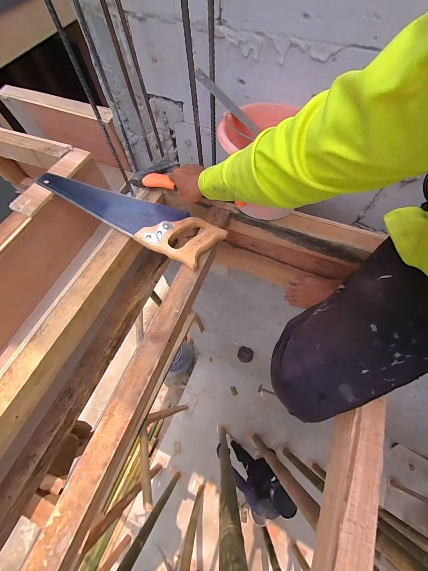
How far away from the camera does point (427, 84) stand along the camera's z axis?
12.9 centimetres

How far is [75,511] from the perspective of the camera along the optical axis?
341mm

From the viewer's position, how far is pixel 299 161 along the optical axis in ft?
0.79

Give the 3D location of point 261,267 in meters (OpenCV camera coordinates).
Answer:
(0.152, -0.057, 0.747)

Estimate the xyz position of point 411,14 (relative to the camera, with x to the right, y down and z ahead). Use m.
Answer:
(0.317, -0.434, 0.374)

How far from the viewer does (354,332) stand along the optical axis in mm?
335

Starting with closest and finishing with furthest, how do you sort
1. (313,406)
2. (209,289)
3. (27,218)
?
(313,406), (27,218), (209,289)

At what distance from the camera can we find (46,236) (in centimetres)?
64.5

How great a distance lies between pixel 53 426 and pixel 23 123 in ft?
3.63

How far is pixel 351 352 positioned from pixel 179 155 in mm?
759

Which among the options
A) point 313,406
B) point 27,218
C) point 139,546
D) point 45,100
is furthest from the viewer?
point 139,546

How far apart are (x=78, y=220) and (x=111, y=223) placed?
0.804ft

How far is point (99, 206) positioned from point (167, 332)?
1.259 feet

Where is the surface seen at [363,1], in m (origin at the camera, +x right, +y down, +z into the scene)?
(0.237, -0.448, 0.369)

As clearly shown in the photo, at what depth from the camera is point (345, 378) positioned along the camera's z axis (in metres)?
0.32

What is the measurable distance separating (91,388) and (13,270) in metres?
0.37

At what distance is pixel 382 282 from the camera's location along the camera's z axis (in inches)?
14.02

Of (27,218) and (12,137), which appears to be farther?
(12,137)

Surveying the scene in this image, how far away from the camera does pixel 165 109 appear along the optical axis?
65.8cm

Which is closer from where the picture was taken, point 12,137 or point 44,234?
point 44,234

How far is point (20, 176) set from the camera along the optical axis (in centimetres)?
92.3

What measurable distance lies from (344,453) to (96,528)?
250.4 centimetres

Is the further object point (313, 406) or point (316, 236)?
point (316, 236)
